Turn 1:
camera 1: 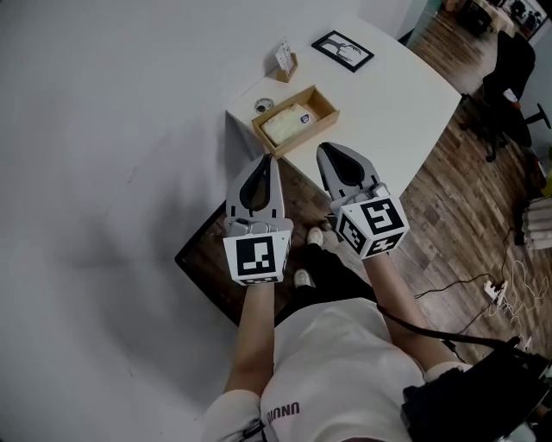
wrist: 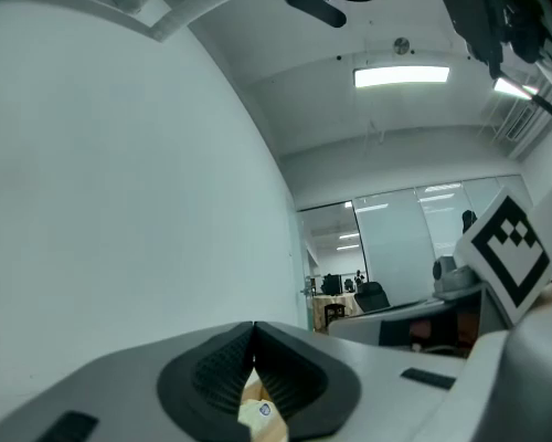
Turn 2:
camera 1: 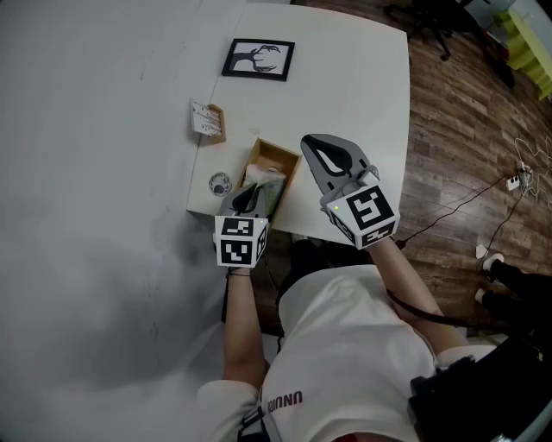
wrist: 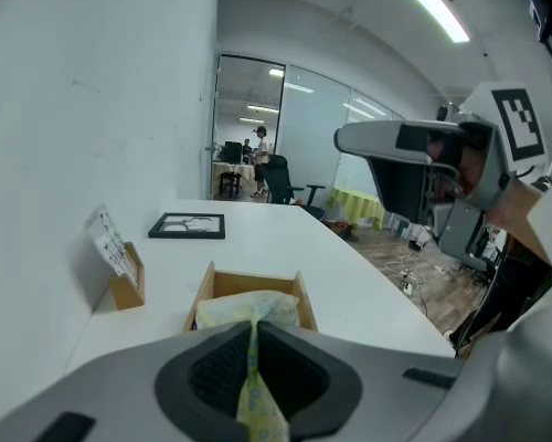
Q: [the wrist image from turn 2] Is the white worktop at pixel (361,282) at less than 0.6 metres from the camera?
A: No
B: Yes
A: B
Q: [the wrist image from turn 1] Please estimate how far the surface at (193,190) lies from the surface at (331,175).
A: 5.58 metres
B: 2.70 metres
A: B
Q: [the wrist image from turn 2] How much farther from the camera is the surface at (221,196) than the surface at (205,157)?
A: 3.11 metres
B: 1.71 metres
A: B
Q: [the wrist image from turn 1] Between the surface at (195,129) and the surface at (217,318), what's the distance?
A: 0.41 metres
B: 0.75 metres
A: B
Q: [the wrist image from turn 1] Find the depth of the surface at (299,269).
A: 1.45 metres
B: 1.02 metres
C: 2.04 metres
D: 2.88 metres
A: C
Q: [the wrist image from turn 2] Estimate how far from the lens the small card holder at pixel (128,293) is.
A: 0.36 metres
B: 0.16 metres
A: B
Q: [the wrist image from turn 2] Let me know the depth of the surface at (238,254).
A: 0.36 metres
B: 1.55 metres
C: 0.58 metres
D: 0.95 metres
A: A
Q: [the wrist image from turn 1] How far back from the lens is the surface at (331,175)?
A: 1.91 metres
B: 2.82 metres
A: B
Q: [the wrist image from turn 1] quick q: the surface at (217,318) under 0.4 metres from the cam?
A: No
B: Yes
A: A
